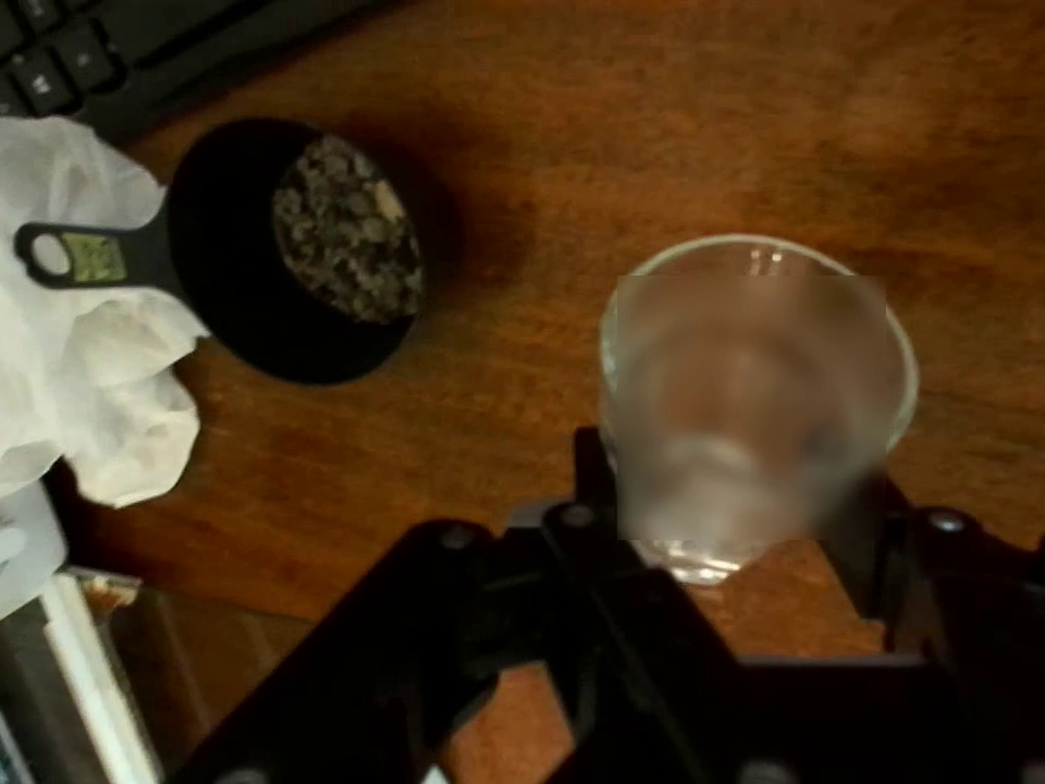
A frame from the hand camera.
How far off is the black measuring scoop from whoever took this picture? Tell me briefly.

Roughly 26.0 centimetres.

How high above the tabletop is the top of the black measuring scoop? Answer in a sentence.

Its top is 3.8 centimetres up.

